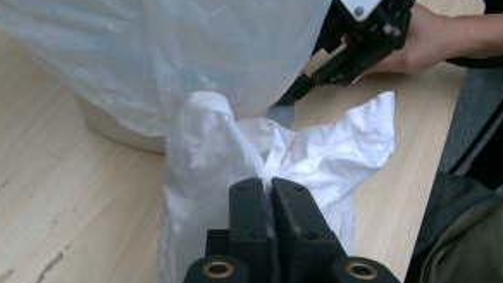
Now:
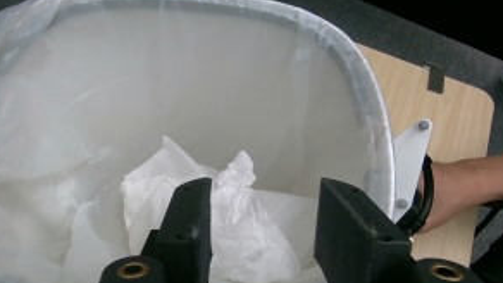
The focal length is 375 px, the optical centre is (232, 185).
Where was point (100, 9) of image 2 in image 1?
out of view
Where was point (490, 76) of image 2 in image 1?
hidden
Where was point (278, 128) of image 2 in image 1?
out of view
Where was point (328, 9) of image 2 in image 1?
out of view
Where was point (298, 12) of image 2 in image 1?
out of view
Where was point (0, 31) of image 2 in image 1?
out of view
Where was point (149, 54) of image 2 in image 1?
out of view
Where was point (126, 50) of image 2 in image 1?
out of view
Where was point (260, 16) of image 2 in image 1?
out of view
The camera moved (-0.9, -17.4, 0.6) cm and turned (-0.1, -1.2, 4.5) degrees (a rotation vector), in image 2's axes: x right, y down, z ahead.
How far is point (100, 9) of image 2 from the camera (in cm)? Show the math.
Match in image 1: out of view, so can't triangulate
Depth by eye ≈ 21.5 cm
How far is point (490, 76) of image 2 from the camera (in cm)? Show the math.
Match in image 1: hidden, so can't triangulate
Depth by eye ≈ 143.7 cm
